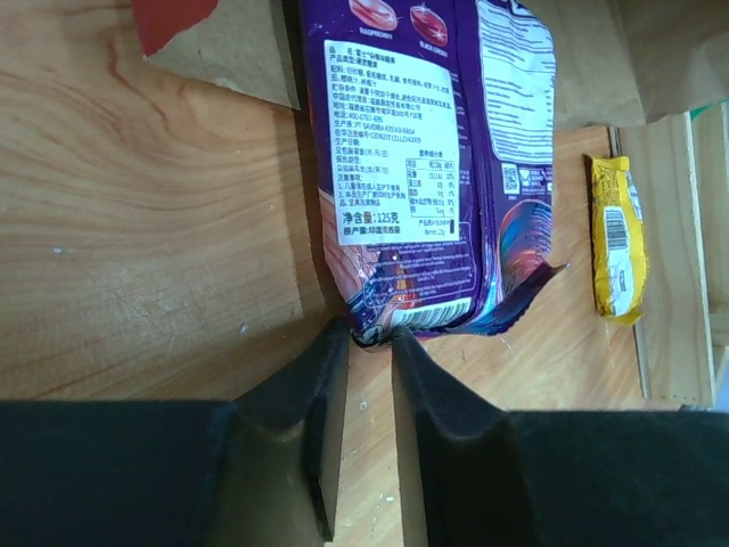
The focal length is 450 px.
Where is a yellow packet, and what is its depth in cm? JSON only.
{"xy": [621, 264], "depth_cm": 31.7}
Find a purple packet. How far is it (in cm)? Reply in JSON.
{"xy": [431, 96], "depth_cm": 14.7}
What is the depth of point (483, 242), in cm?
16.3
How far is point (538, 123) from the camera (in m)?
0.19
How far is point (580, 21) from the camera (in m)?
0.27
